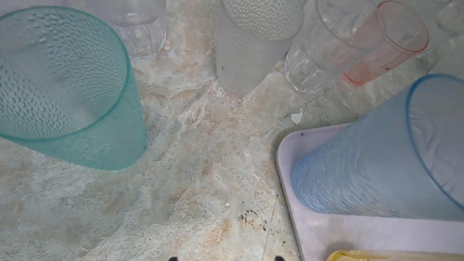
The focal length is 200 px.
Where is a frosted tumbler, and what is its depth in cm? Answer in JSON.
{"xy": [456, 141], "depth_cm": 14.0}
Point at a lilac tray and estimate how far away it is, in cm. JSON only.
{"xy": [326, 233], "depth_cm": 22.9}
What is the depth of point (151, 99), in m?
0.23
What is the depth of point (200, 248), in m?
0.20
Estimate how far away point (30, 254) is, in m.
0.17
